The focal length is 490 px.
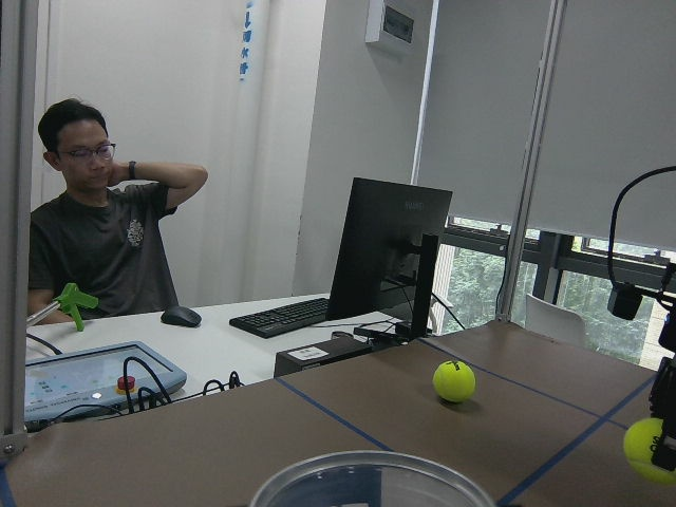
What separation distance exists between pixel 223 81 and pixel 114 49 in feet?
1.855

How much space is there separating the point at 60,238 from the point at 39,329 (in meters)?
0.329

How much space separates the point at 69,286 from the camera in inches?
45.66

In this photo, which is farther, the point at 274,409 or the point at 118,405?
the point at 118,405

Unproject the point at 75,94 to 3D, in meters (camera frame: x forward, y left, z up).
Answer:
(2.219, 1.192, 0.731)

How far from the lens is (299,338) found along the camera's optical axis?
1324 mm

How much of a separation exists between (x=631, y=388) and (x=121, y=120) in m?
2.345

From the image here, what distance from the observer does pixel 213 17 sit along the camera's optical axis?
2581 mm

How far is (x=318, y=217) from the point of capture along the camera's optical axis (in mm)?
2540

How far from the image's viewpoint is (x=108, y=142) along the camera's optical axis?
1374 mm

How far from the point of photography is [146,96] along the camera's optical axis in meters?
2.437

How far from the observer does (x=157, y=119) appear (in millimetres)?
2502

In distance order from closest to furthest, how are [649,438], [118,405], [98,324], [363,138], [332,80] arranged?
[649,438] < [118,405] < [98,324] < [332,80] < [363,138]

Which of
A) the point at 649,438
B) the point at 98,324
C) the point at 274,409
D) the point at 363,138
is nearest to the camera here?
the point at 649,438

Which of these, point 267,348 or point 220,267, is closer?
point 267,348

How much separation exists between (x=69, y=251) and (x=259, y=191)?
4.298ft

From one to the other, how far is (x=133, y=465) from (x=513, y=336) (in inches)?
38.06

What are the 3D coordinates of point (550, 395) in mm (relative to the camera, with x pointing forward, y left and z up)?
(899, -390, -257)

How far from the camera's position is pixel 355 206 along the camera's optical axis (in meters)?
1.025

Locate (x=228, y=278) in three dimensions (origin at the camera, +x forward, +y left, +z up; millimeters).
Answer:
(2688, 600, -125)

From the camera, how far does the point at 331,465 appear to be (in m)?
0.541

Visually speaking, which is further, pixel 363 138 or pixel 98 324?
pixel 363 138

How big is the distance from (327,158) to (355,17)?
709 mm
